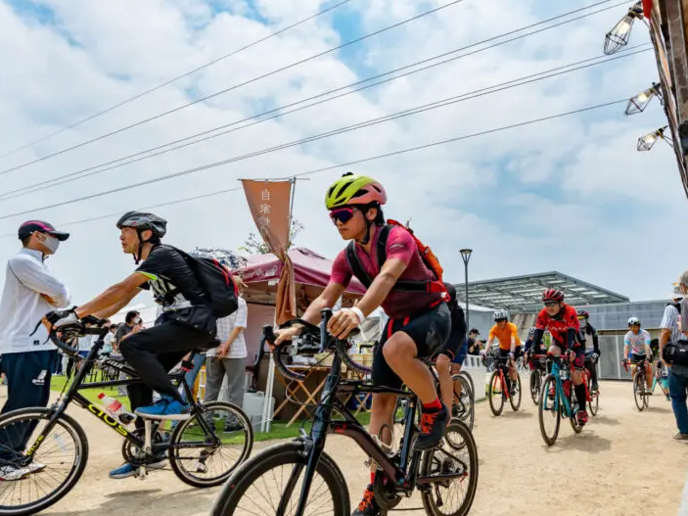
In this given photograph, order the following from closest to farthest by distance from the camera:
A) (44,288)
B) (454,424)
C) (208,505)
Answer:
(454,424) < (208,505) < (44,288)

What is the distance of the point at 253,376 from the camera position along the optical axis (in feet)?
31.2

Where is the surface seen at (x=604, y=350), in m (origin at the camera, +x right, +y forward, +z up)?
(13.84, 22.37, -4.90)

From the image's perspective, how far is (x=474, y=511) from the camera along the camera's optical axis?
3.42 meters

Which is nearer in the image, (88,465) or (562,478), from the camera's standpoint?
(562,478)

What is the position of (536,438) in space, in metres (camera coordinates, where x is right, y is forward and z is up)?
(2.84, 6.27, -2.66)

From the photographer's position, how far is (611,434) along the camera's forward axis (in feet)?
21.4

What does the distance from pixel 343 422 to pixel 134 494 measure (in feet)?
8.95

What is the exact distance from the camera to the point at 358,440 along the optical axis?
2.48 metres

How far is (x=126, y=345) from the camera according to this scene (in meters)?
4.02

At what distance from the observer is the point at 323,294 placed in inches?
114

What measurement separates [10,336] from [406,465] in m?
3.81

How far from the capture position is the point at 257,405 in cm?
756

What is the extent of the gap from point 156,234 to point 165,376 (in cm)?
136

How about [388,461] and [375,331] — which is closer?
[388,461]

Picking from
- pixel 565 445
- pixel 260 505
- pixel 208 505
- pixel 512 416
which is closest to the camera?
pixel 260 505

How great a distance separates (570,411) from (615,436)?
0.99 m

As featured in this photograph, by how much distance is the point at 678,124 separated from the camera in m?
1.60

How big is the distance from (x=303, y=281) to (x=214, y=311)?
185 inches

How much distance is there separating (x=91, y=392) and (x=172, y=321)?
0.86 metres

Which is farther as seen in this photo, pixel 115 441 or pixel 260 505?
pixel 115 441

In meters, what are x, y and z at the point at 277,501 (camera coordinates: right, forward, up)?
(-0.30, 2.17, -1.16)

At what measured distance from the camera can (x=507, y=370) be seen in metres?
9.54
